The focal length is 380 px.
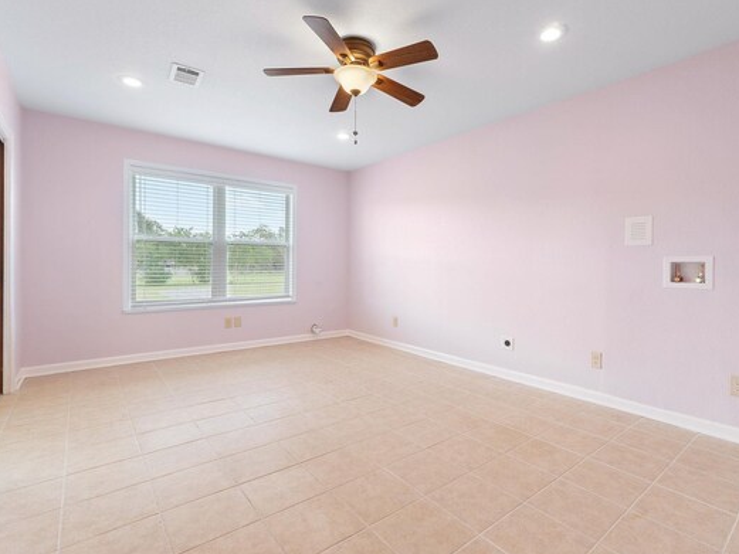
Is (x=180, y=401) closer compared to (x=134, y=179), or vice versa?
(x=180, y=401)

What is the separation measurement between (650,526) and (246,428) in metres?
2.29

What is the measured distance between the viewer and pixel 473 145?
3955mm

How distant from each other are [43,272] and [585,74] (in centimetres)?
510

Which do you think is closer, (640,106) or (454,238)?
(640,106)

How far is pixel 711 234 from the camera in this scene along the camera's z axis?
7.60 feet

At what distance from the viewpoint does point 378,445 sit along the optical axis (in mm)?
2355

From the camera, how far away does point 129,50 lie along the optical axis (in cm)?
269

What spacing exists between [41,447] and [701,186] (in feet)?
14.5

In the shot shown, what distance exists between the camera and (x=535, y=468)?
204 cm

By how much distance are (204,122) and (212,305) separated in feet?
6.90

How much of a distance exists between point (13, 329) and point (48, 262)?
2.51ft

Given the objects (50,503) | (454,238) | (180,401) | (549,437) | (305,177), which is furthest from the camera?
(305,177)

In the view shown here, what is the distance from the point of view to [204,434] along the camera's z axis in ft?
8.49

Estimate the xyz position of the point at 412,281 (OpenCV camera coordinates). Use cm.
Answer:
(56, 5, 480)

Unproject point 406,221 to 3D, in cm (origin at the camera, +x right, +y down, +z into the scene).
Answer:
(50, -71, 487)

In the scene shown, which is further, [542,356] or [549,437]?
[542,356]

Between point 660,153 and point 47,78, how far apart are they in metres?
4.66

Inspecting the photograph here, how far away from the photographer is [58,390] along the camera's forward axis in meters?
3.51

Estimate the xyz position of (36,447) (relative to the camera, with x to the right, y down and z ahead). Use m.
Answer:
(-1.94, 1.00, 2.47)

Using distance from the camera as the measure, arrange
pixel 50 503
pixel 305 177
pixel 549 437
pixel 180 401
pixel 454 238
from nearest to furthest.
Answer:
pixel 50 503 < pixel 549 437 < pixel 180 401 < pixel 454 238 < pixel 305 177

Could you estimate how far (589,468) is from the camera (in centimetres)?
202

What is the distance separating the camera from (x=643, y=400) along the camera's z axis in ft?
8.76
